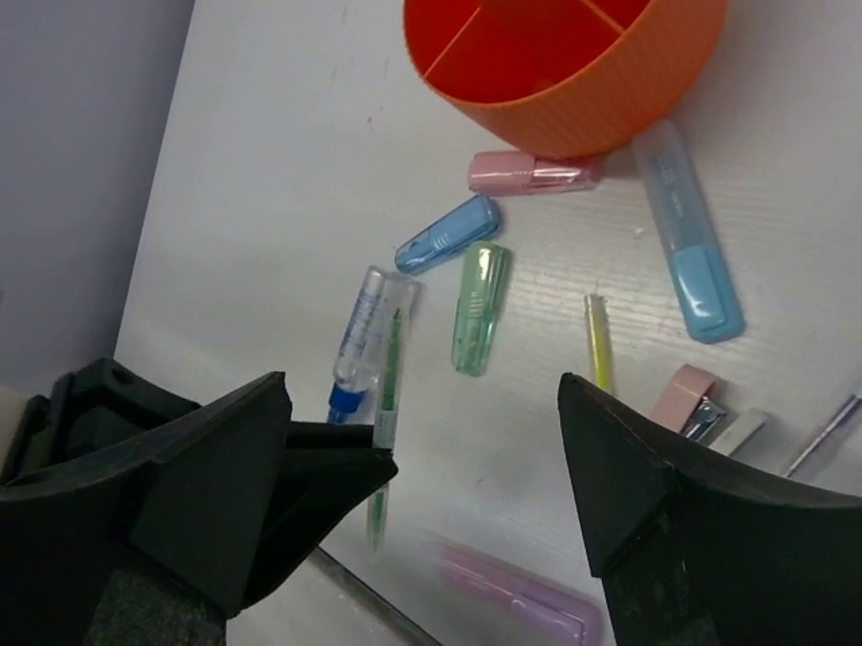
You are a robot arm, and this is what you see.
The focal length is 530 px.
gripper to the pink highlighter @ [499, 174]: go left or go right? Tell me briefly.
That's right.

distance gripper fingertips→the purple highlighter @ [567, 618] (centimeters)? Tell me briefly.
About 20.2 cm from the purple highlighter @ [567, 618].

Which way, and how far, should the hand shift sideways to be centered on the orange organizer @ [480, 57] (centimeters)? Tell me briefly.
For the orange organizer: 2.3 cm right.

Quick check: fingertips to the pink highlighter @ [499, 174], along the approach axis, how far (centimeters)? Tell me briefly.
Around 20.1 cm to go.

gripper pushed 45 cm where it points... still short of the orange organizer? Return a boolean.
False

